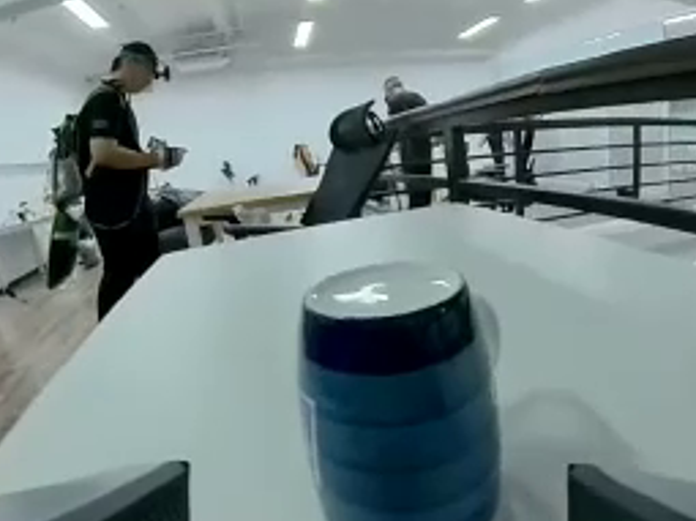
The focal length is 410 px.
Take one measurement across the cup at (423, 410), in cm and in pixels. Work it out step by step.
Real span ≈ 6.2 cm
Endpoints: (307, 427), (494, 400)
Span in pixels = √((494 − 307)² + (427 − 400)²) = 189 px
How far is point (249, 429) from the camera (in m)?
0.218
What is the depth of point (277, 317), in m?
0.371
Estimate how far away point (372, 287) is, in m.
0.138
